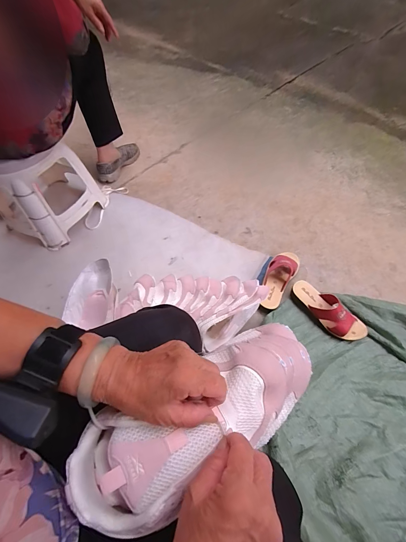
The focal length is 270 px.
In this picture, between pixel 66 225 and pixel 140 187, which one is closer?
pixel 66 225

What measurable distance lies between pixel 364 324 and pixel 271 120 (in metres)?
1.11

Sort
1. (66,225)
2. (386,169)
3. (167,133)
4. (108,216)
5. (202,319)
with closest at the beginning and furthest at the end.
(202,319), (66,225), (108,216), (386,169), (167,133)

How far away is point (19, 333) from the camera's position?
252 millimetres

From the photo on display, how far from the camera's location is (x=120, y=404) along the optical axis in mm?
246

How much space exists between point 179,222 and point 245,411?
802mm

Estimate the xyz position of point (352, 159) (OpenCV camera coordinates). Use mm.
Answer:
(645, -480, 1182)

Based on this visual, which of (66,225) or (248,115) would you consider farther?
(248,115)

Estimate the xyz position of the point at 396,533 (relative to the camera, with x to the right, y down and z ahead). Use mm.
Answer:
(394, 535, 558)

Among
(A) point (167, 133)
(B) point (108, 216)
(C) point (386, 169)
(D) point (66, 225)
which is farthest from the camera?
(A) point (167, 133)

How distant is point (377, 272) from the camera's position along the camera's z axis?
88.2cm

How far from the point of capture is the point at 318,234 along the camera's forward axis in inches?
38.48

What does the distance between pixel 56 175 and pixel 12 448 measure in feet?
3.46

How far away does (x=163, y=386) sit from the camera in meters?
0.24

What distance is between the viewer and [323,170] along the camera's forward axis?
3.779 feet

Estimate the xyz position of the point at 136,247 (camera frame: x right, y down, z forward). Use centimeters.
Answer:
(-23.2, -8.2, 95.2)

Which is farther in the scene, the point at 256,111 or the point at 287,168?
the point at 256,111

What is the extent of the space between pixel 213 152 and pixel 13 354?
3.945ft

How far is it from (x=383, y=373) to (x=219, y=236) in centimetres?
62.6

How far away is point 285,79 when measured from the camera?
1537mm

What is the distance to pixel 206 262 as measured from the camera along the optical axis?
0.91m

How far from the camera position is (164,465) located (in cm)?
24.8

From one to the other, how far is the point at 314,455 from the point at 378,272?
58.1 centimetres
